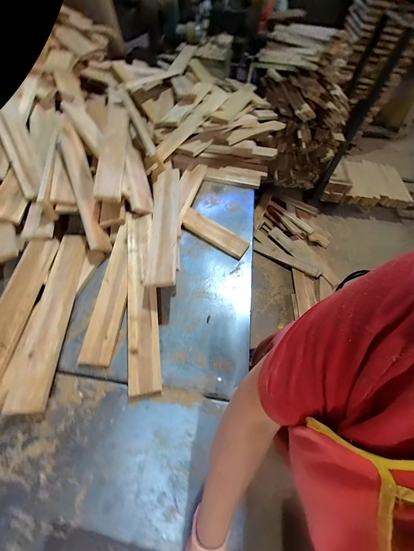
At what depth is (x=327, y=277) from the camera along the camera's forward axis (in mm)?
1665

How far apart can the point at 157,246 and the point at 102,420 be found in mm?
465

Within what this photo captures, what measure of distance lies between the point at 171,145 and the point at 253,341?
1209mm

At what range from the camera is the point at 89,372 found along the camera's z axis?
556 millimetres

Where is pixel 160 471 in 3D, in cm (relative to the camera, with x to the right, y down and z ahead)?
(-10.4, 43.7, 47.6)

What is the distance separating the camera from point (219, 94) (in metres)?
1.264

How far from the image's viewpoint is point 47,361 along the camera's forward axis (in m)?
0.537

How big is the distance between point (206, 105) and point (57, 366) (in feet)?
5.252

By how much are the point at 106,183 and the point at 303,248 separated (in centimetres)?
160.4

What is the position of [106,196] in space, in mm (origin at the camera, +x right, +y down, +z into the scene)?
(-316, -250, 675)

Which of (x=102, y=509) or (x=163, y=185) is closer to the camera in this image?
(x=102, y=509)

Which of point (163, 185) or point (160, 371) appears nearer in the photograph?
point (160, 371)

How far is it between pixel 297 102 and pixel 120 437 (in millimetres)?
1973

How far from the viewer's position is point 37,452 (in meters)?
0.477

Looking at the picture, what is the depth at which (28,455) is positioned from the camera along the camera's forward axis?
0.473 metres

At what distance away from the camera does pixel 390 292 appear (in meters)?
0.143

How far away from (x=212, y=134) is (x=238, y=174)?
20.6 centimetres

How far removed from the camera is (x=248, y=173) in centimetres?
102.4

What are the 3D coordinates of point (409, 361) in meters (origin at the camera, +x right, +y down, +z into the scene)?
(0.120, 0.051, 0.127)

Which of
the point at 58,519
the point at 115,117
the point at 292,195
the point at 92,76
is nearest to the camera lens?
the point at 58,519

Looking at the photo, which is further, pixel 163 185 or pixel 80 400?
pixel 163 185

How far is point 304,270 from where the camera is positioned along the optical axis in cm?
169.4

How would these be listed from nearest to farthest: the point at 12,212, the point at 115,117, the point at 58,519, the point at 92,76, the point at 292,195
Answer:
the point at 58,519 → the point at 12,212 → the point at 115,117 → the point at 92,76 → the point at 292,195
